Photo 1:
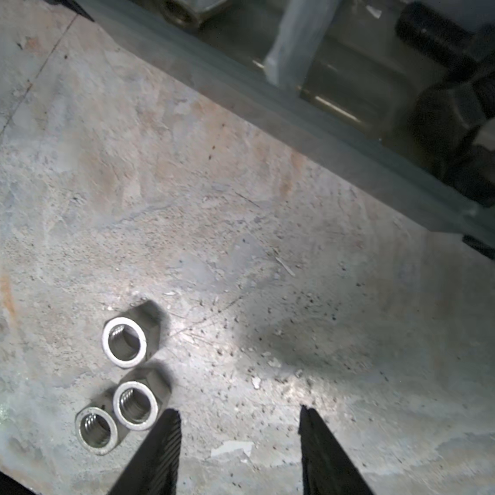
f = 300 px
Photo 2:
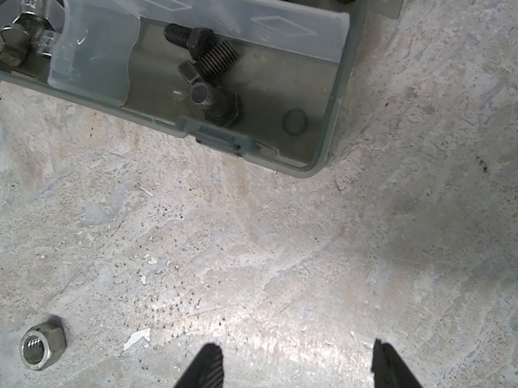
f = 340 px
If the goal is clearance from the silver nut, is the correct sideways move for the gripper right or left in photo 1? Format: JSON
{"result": "right"}
